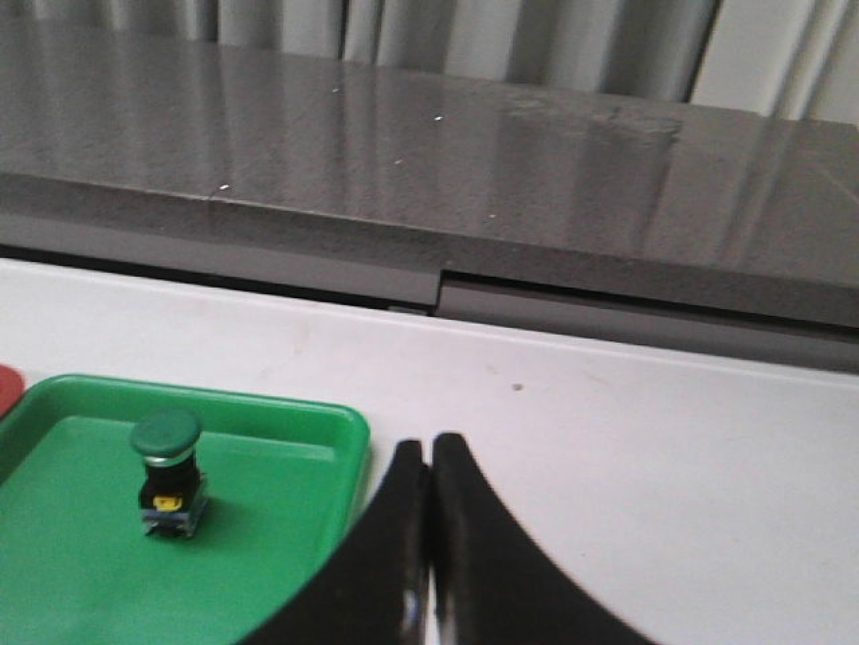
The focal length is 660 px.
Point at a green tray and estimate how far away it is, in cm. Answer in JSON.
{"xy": [85, 578], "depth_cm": 38.2}
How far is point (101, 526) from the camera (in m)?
0.414
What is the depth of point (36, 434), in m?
0.467
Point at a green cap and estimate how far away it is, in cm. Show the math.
Location: (165, 433)
Edge pixels: (132, 434), (200, 434)
Apparent size = 200 − 132 = 68 px
Physical size ≈ 3.7 cm
Distance from the camera = focal length × physical size / apparent size = 660 × 3.7 / 68 = 35.9 cm
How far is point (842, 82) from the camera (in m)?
1.053
